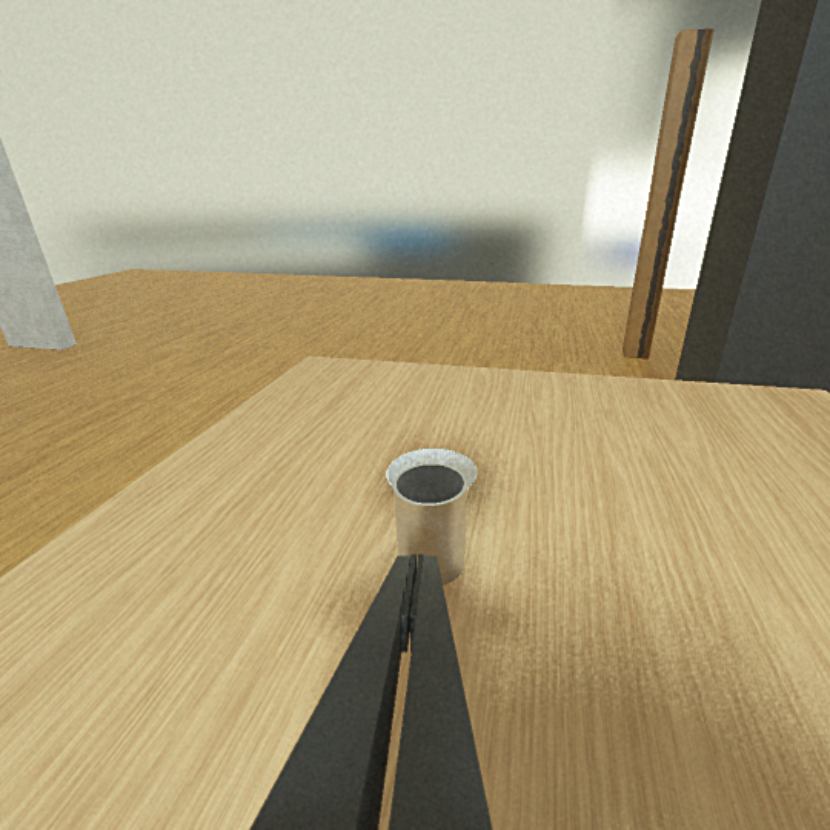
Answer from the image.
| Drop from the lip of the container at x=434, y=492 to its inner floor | 6.0 cm |
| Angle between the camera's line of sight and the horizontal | 26 deg |
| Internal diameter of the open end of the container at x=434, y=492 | 4.1 cm |
